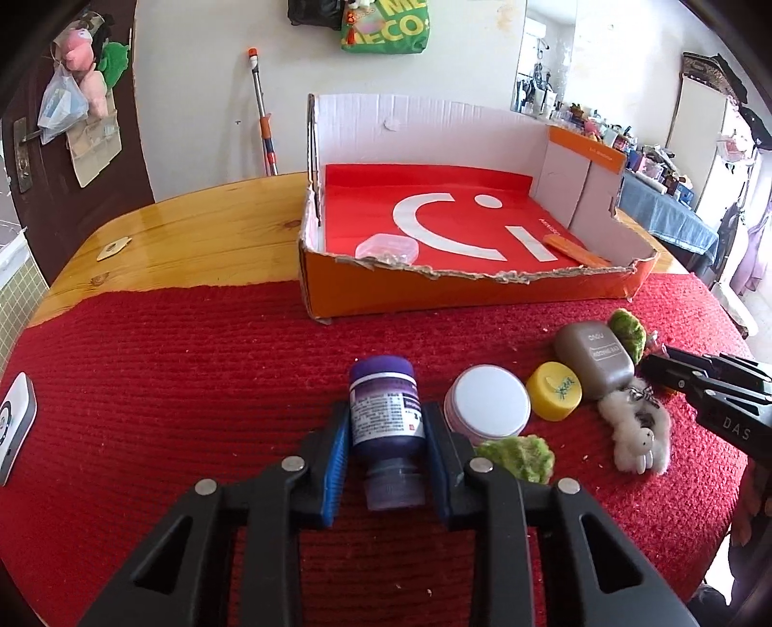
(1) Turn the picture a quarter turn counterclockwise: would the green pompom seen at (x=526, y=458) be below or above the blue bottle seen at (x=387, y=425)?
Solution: above
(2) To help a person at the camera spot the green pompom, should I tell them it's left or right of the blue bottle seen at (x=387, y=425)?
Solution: right
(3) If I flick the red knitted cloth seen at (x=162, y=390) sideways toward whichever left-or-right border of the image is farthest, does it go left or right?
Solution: right
